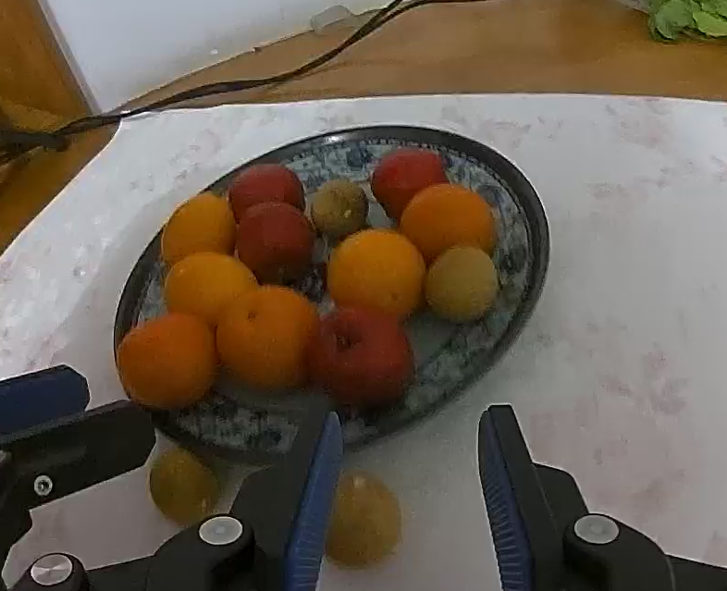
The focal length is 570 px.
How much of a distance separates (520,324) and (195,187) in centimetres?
21.8

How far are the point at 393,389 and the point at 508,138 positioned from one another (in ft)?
0.538

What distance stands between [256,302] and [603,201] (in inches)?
5.76

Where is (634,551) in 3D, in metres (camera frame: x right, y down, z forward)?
(0.038, 0.037, 0.069)

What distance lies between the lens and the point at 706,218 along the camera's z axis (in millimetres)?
199

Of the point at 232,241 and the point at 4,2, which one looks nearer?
the point at 232,241

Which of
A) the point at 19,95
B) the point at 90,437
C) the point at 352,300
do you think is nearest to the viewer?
the point at 90,437

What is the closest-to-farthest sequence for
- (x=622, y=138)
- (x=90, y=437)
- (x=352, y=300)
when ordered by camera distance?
(x=90, y=437) → (x=352, y=300) → (x=622, y=138)

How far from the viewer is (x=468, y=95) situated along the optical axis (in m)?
0.315

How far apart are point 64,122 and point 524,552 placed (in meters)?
0.527

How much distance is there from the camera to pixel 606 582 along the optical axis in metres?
0.066

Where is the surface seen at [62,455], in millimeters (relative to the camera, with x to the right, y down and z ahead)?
(-73, 38, 120)

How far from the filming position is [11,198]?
1.359ft

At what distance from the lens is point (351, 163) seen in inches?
10.60

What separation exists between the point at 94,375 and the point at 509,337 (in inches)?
6.90

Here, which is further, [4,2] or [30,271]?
[4,2]

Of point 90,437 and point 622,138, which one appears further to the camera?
point 622,138

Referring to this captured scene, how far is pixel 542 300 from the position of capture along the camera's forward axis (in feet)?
0.644

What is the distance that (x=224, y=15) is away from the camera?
1.469 feet

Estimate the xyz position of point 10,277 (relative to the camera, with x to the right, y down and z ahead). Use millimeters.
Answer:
(-221, -10, 307)

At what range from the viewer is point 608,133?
252 mm

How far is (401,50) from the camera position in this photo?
0.386 meters
